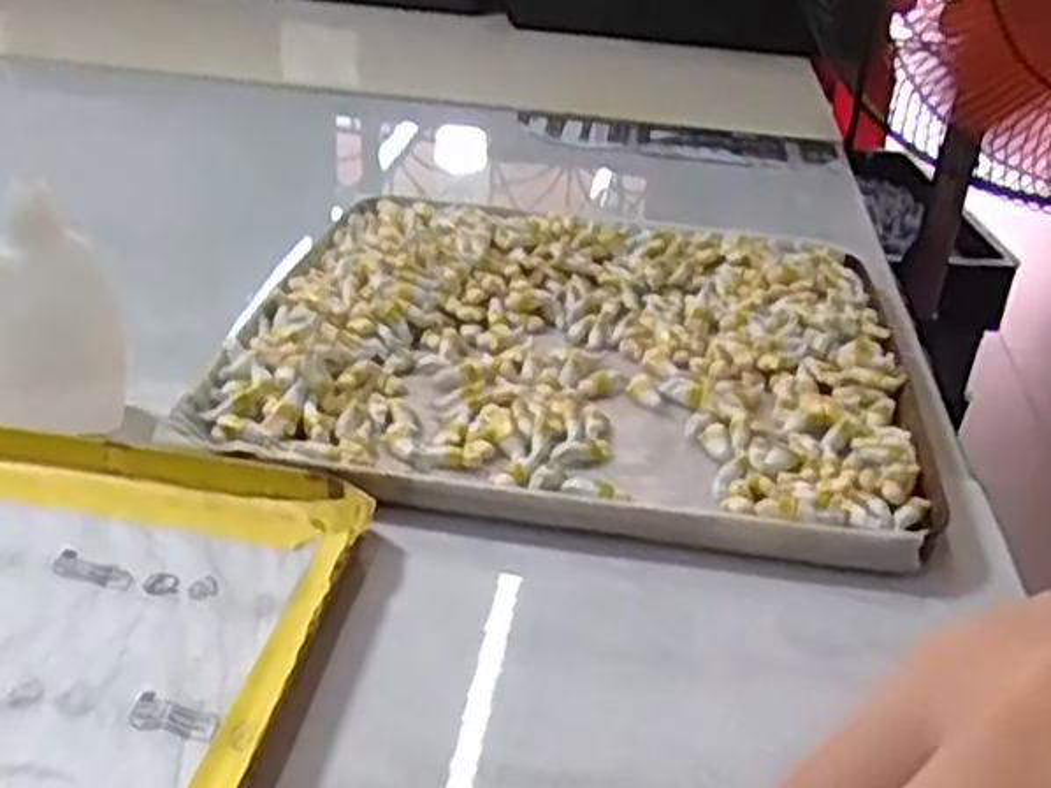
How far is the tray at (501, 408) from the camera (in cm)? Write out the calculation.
Edges: (175, 403), (944, 512)
True size ~ 29.2 cm
Size in the image = sqrt((944 - 175)**2 + (512 - 403)**2) = 777 px
Focal length ~ 1120 px
Distance from the camera = focal length * true size / size in the image = 1120 * 29.2 / 777 = 42.1 cm
